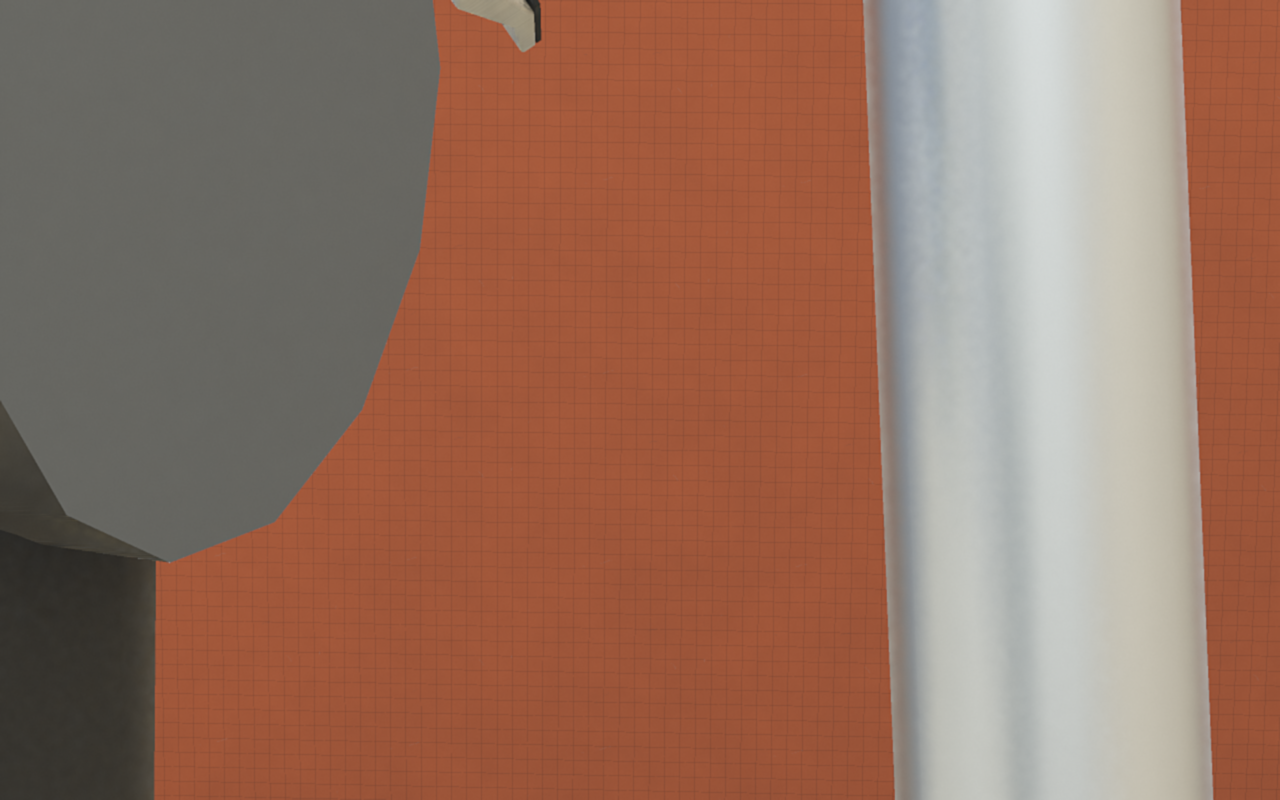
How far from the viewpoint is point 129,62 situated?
327mm

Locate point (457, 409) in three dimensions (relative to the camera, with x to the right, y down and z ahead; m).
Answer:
(-0.146, 0.008, 3.412)

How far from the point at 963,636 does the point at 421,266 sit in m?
2.730

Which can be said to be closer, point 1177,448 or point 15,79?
point 15,79

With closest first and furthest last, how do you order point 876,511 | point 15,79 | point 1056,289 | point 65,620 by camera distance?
point 15,79, point 65,620, point 1056,289, point 876,511

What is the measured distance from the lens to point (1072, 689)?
2.186 feet

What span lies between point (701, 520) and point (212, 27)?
309.0 centimetres

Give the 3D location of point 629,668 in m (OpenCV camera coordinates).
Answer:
(-0.009, 0.218, 3.452)

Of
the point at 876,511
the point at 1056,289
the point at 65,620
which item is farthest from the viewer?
the point at 876,511

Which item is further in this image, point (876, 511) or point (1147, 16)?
point (876, 511)

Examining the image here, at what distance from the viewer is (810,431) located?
3.404 m

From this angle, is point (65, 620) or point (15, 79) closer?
point (15, 79)

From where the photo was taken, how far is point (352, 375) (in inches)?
14.27

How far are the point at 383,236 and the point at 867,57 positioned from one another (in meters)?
0.332

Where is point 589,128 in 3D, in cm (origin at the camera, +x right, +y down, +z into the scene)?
(-4.0, -21.4, 335.9)

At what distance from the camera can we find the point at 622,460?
3.415m

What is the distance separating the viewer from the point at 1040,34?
668 mm

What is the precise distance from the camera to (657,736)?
11.364ft

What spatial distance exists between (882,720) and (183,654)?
571 mm

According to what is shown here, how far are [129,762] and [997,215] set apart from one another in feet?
1.080

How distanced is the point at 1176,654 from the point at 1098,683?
0.050 feet

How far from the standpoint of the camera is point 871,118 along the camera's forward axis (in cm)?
68.9

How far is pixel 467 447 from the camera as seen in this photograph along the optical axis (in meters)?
3.419
